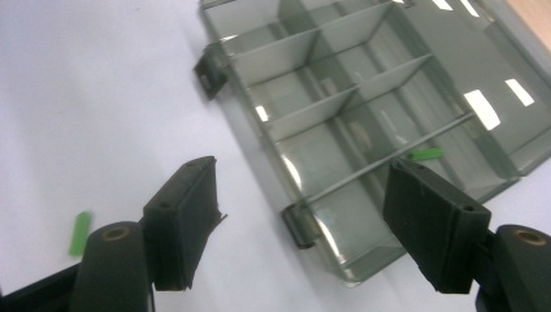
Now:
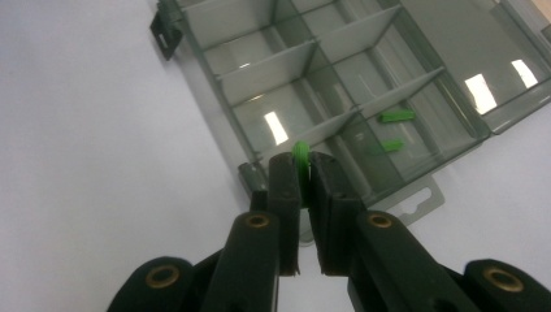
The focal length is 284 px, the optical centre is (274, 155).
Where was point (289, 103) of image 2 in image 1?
[323, 141]
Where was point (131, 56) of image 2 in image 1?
[174, 95]
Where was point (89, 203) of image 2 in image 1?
hidden
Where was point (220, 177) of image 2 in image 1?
[260, 214]
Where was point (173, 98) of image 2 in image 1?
[214, 136]
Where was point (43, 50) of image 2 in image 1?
[92, 89]
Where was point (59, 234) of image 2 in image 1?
hidden
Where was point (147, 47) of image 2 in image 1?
[189, 87]
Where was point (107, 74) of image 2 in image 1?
[151, 113]
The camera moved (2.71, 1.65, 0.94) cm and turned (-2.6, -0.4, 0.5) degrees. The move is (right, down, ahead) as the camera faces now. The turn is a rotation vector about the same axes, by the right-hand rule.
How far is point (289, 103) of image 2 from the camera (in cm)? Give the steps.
Same point in image 1: (323, 141)
Lens distortion: small
With the camera's turn undone = (323, 141) rotated by (2.6, 0.4, -0.5) degrees = (325, 128)
Shift in x = 325 - 289 = 36 px
Pixels from centre = 325 - 274 = 51 px
Depth = (focal length * move right - pixels from centre * move ahead) / shift = (284 * 2.71 - 51 * 0.94) / 36 = (769.64 - 47.94) / 36 = 721.7 / 36 = 20.0 cm
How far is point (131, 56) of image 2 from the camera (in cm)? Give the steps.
Same point in image 1: (174, 95)
Lens distortion: small
With the camera's turn undone = (174, 95) rotated by (2.6, 0.4, -0.5) degrees = (175, 82)
Shift in x = 175 - 131 = 44 px
Pixels from centre = 175 - 274 = -99 px
Depth = (focal length * move right - pixels from centre * move ahead) / shift = (284 * 2.71 - (-99) * 0.94) / 44 = (769.64 - (-93.06)) / 44 = 862.7 / 44 = 19.6 cm
